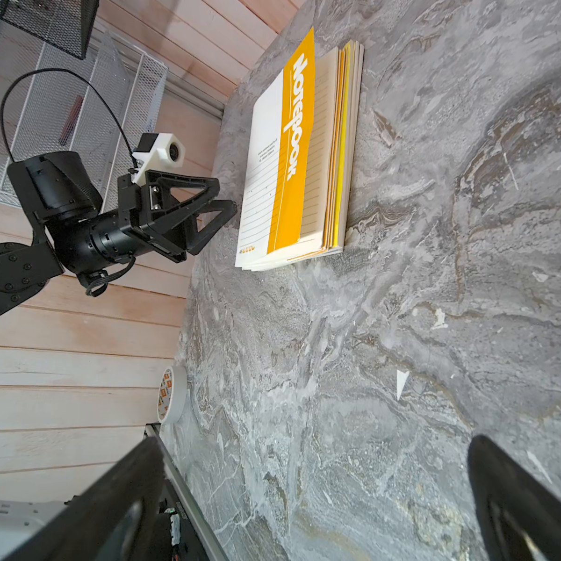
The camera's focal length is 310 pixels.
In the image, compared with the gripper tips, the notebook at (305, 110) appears higher.
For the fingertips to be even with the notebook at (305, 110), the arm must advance 30.3 centimetres.
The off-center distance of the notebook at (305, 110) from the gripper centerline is 1.6 centimetres left.
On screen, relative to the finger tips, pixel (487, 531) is lower.
